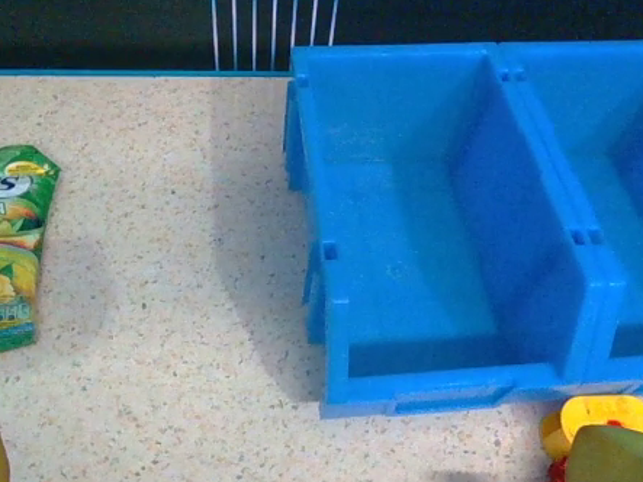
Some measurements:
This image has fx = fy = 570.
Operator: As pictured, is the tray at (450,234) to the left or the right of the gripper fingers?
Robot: right
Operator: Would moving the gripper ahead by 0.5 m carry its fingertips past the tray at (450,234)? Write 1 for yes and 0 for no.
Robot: 1
